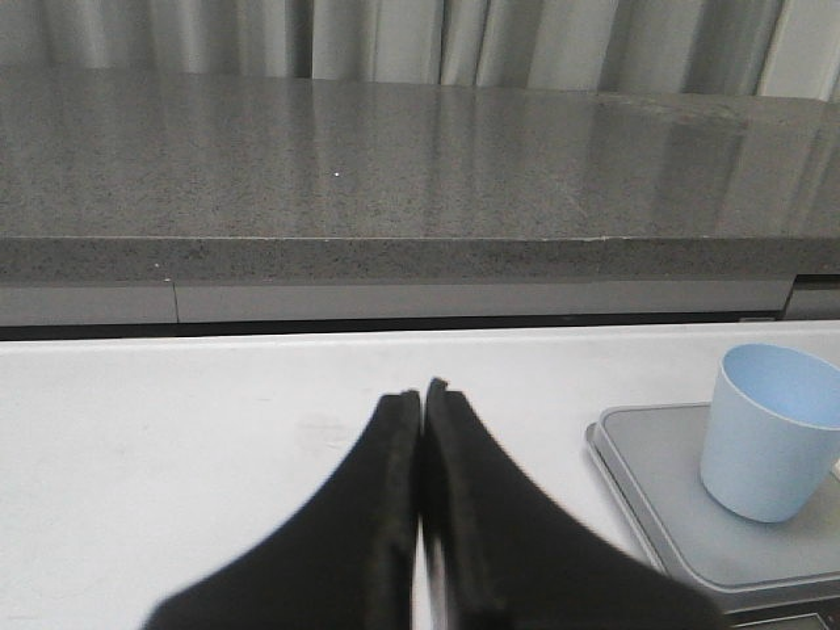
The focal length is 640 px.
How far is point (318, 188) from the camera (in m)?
0.634
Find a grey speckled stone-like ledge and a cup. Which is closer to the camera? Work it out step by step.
Grey speckled stone-like ledge: at (141, 176), depth ≈ 62.6 cm
Cup: at (771, 449), depth ≈ 34.3 cm
Depths: 34.3 < 62.6
Closer to the camera: cup
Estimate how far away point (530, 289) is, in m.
0.604
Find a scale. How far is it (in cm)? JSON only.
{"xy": [771, 574], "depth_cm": 34.6}
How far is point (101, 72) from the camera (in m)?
1.004
